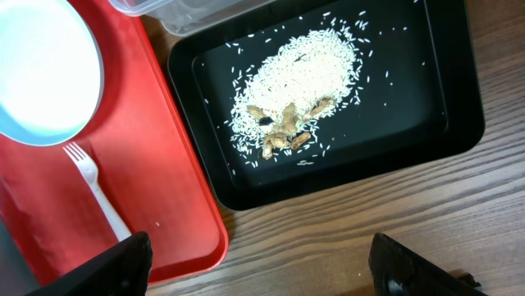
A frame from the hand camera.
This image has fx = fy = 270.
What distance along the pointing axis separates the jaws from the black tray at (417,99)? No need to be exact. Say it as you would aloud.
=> Twenty centimetres
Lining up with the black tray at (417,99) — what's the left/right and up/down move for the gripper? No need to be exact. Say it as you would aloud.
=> Right sixteen centimetres; up zero centimetres
